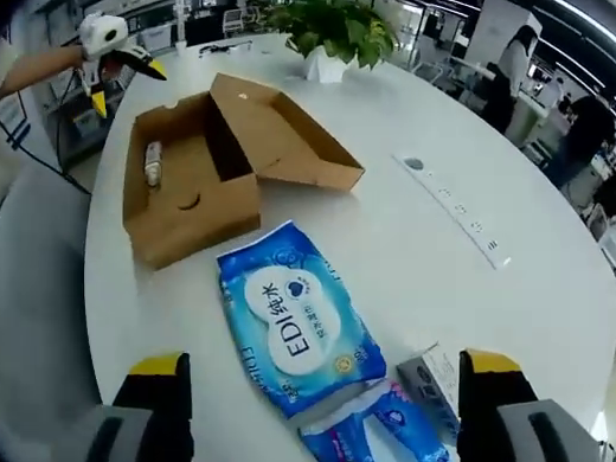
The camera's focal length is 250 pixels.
depth of the bottle located at 154,164
Answer:
Around 35.1 centimetres.
Taking depth into account, what's the distance between the small carton located at 436,382 and the table located at 418,145?
Answer:
Around 47.9 centimetres.
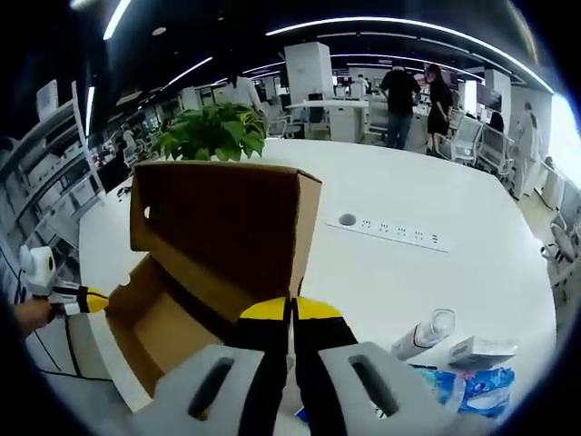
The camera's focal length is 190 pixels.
depth of the open box located at 151,327
Answer:
Around 23.8 centimetres.
Taking depth into account, what's the distance between the small bottle located at 422,334 and the open box located at 151,327?
Answer:
Around 41.6 centimetres.
